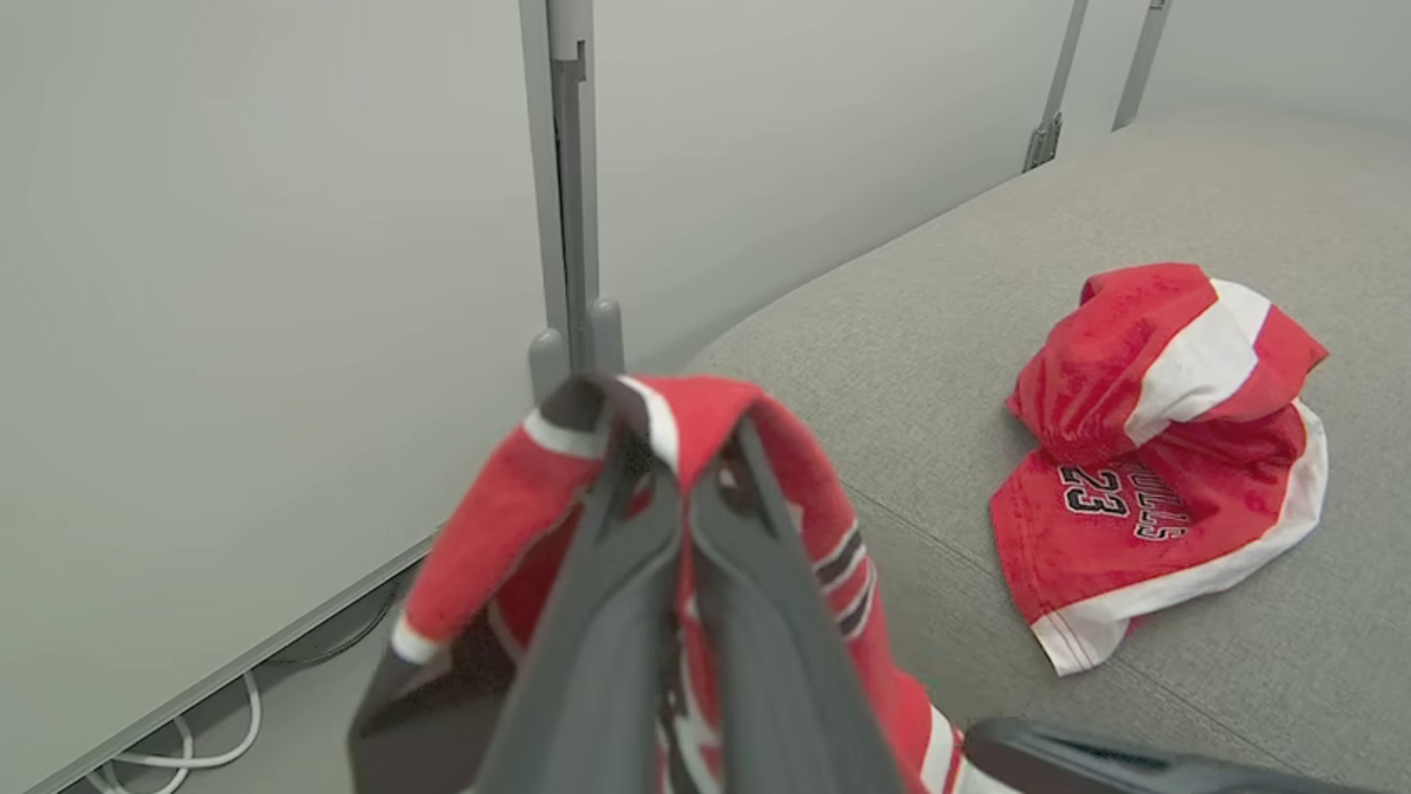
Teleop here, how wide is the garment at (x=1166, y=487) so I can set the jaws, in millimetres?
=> 153 mm
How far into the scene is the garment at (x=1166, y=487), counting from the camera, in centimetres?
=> 42.8 cm
